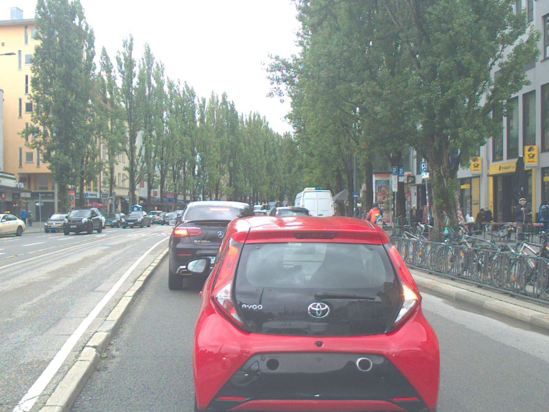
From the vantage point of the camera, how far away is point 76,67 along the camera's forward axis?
74.0 meters

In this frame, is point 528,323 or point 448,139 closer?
point 528,323

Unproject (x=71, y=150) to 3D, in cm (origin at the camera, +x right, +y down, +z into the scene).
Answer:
(-2194, -568, 7403)

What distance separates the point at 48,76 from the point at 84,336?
72.3 meters

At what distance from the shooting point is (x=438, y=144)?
29.4 meters

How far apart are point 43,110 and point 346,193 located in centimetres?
3694

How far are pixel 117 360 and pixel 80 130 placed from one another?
2726 inches

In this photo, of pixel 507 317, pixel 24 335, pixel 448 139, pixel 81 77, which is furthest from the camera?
pixel 81 77

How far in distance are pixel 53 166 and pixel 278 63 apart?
48718 millimetres

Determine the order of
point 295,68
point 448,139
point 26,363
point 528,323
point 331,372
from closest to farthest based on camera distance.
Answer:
point 331,372 → point 26,363 → point 528,323 → point 448,139 → point 295,68

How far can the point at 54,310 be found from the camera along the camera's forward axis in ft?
31.3

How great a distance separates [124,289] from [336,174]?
168 ft

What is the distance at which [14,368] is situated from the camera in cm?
618

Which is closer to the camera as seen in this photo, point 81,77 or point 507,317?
point 507,317

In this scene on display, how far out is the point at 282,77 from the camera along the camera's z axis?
32.4 m

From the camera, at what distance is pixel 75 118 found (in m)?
74.0

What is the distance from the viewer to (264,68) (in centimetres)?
3192

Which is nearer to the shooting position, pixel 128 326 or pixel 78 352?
pixel 78 352

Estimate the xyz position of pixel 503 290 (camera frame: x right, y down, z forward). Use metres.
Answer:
(4.08, 1.45, 12.71)

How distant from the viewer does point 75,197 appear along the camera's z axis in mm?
77067

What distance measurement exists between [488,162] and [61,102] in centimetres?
4486

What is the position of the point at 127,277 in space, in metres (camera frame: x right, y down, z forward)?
(-3.00, 1.38, 14.02)

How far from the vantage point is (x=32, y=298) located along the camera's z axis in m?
10.7
